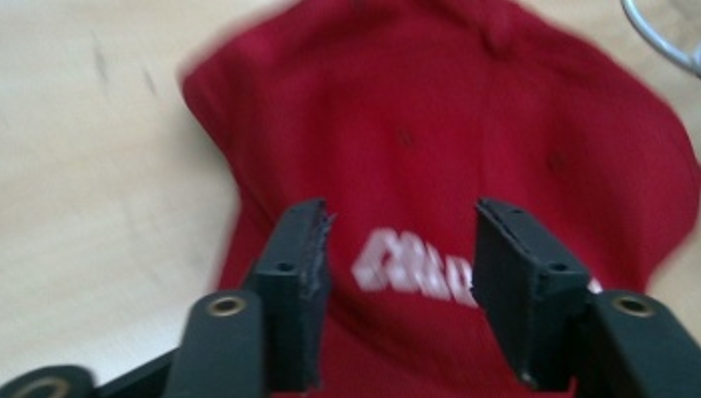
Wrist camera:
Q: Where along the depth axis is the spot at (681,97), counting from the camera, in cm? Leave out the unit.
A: 26.5
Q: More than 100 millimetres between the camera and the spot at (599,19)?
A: yes
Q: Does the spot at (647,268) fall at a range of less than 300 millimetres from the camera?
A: yes
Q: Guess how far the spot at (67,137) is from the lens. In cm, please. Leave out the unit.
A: 19.3
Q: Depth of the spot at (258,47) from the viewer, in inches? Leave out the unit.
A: 6.7
